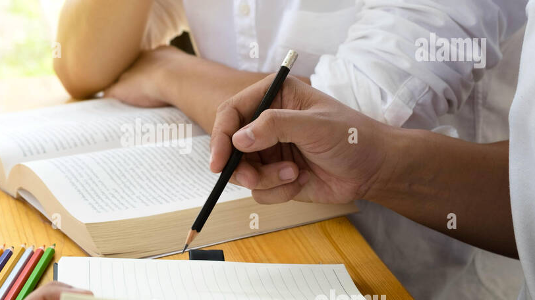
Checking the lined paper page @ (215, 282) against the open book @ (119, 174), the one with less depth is the lined paper page.
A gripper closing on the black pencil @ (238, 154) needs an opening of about 6mm.
